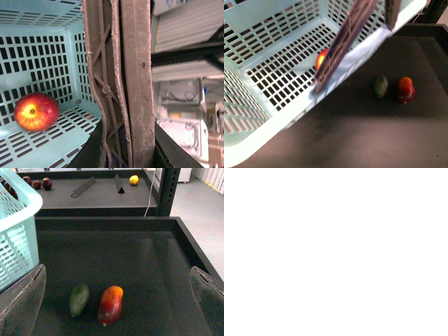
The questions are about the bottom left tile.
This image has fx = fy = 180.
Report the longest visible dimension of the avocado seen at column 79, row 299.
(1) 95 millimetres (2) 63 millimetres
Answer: (1)
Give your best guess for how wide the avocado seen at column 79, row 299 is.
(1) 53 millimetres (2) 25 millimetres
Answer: (1)
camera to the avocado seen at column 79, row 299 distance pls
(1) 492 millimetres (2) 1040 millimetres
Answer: (1)
